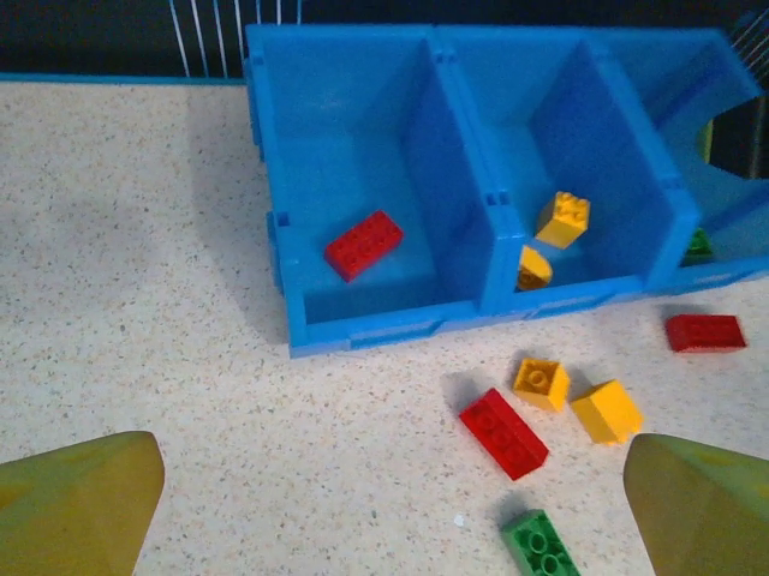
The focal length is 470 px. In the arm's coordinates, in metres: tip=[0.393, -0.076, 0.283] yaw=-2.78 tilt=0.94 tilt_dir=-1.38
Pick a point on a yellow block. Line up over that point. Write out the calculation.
Yellow block: at (606, 411)
Spot straight below the gripper: (311, 495)
Error right in the image ≈ 0.222 m
Error up in the image ≈ 0.062 m
Image right, in the arm's axes = (cos(yaw), sin(yaw)) = (cos(-2.78), sin(-2.78)) = (-0.935, -0.354)
Image up, in the arm's axes = (-sin(yaw), cos(yaw)) = (0.354, -0.935)
Move = error right × image right + error up × image up = 0.222 × (-0.935, -0.354) + 0.062 × (0.354, -0.935) = (-0.186, -0.137) m
New position = tip + move = (0.393, -0.076) + (-0.186, -0.137) = (0.207, -0.213) m
Distance to move = √((-0.186)² + (-0.137)²) = 0.231 m
Already lined up (within 0.02 m)? 0.231 ≥ 0.02, so no
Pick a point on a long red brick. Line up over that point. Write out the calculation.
Long red brick: at (504, 432)
Spot straight below the gripper: (311, 495)
Error right in the image ≈ 0.138 m
Error up in the image ≈ 0.044 m
Image right, in the arm's axes = (cos(yaw), sin(yaw)) = (cos(-2.78), sin(-2.78)) = (-0.935, -0.354)
Image up, in the arm's axes = (-sin(yaw), cos(yaw)) = (0.354, -0.935)
Move = error right × image right + error up × image up = 0.138 × (-0.935, -0.354) + 0.044 × (0.354, -0.935) = (-0.113, -0.090) m
New position = tip + move = (0.393, -0.076) + (-0.113, -0.090) = (0.280, -0.166) m
Distance to move = √((-0.113)² + (-0.090)²) = 0.144 m
Already lined up (within 0.02 m)? 0.144 ≥ 0.02, so no
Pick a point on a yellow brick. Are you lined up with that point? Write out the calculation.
Yellow brick: at (562, 220)
Spot straight below the gripper: (311, 495)
Error right in the image ≈ 0.205 m
Error up in the image ≈ 0.227 m
Image right, in the arm's axes = (cos(yaw), sin(yaw)) = (cos(-2.78), sin(-2.78)) = (-0.935, -0.354)
Image up, in the arm's axes = (-sin(yaw), cos(yaw)) = (0.354, -0.935)
Move = error right × image right + error up × image up = 0.205 × (-0.935, -0.354) + 0.227 × (0.354, -0.935) = (-0.111, -0.285) m
New position = tip + move = (0.393, -0.076) + (-0.111, -0.285) = (0.282, -0.361) m
Distance to move = √((-0.111)² + (-0.285)²) = 0.306 m
Lined up (within 0.02 m)? 0.306 ≥ 0.02, so no
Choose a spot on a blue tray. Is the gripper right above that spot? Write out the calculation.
Blue tray: at (385, 330)
Spot straight below the gripper: (311, 495)
Error right in the image ≈ 0.041 m
Error up in the image ≈ 0.108 m
Image right, in the arm's axes = (cos(yaw), sin(yaw)) = (cos(-2.78), sin(-2.78)) = (-0.935, -0.354)
Image up, in the arm's axes = (-sin(yaw), cos(yaw)) = (0.354, -0.935)
Move = error right × image right + error up × image up = 0.041 × (-0.935, -0.354) + 0.108 × (0.354, -0.935) = (0.000, -0.115) m
New position = tip + move = (0.393, -0.076) + (0.000, -0.115) = (0.393, -0.191) m
Distance to move = √(0.000² + (-0.115)²) = 0.115 m
Lined up (within 0.02 m)? 0.115 ≥ 0.02, so no
